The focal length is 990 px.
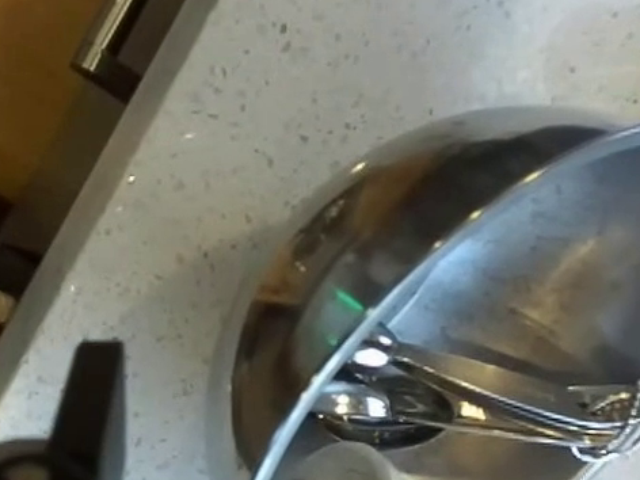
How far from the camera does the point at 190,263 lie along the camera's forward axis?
340mm

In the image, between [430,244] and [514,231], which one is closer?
[430,244]

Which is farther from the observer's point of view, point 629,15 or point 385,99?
point 629,15

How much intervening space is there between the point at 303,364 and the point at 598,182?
135mm

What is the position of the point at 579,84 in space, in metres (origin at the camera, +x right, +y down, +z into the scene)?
(0.106, -0.064, 0.429)

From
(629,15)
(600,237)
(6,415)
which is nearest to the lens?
(6,415)

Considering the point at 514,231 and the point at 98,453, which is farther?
the point at 514,231

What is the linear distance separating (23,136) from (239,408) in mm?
401

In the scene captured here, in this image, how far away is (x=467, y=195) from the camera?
0.773 feet

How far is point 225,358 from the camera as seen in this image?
0.28 metres

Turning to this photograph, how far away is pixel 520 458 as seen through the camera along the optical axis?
0.37m

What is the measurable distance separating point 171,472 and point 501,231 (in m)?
0.14

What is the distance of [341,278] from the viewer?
24.4cm

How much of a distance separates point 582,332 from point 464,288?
0.145 feet

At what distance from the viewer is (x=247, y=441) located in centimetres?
24.7

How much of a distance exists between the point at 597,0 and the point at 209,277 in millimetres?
206

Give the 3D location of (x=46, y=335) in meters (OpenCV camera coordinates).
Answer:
(-0.089, 0.031, 0.316)

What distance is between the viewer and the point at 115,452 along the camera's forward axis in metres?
0.14

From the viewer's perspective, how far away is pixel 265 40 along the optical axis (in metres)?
0.35

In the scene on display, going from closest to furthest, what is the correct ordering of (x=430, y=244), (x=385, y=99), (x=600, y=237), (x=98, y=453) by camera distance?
(x=98, y=453) < (x=430, y=244) < (x=600, y=237) < (x=385, y=99)

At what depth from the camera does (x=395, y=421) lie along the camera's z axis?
1.134 ft

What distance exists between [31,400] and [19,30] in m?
0.35

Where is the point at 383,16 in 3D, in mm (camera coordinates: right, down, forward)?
(22, -82, 374)
